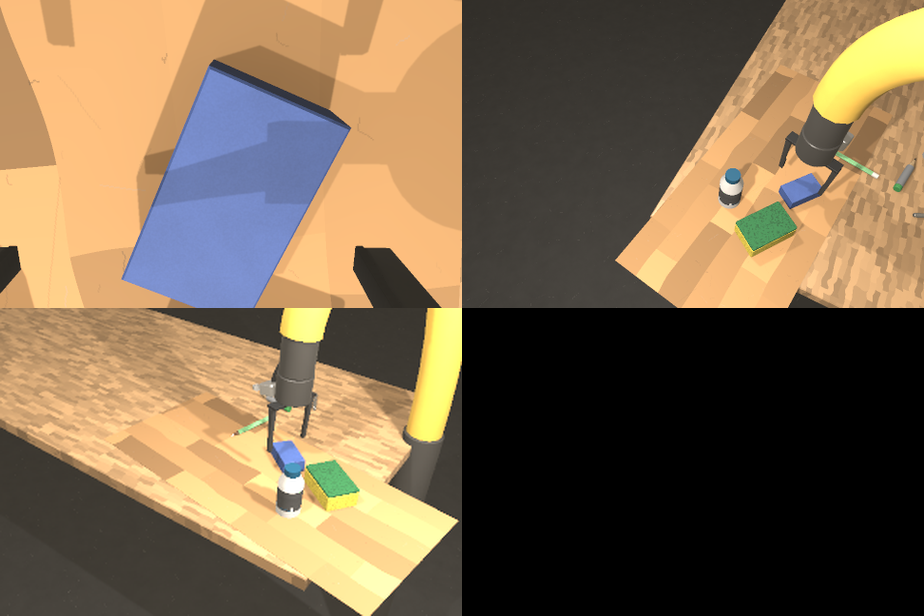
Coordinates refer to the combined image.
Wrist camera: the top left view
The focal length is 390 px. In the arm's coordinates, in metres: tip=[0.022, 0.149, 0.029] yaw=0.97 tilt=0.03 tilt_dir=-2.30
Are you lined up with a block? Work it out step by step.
Block: pixel (234, 193)
Spot straight below the gripper: (196, 216)
Error right in the picture ≈ 0.012 m
Error up in the picture ≈ 0.008 m
Picture right, in the arm's axes = (cos(yaw), sin(yaw)) = (cos(0.97), sin(0.97)) = (0.565, 0.825)
Picture up, in the arm's axes = (-sin(yaw), cos(yaw)) = (-0.825, 0.565)
Move = error right · picture right + error up · picture up = 0.012 · (0.565, 0.825) + 0.008 · (-0.825, 0.565) = (0.000, 0.014) m
Target = tip + move = (0.022, 0.149) + (0.000, 0.014) = (0.022, 0.163) m
Distance to move = √(0.000² + 0.014²) = 0.014 m
Lined up (within 0.02 m)? 0.014 < 0.02, so yes
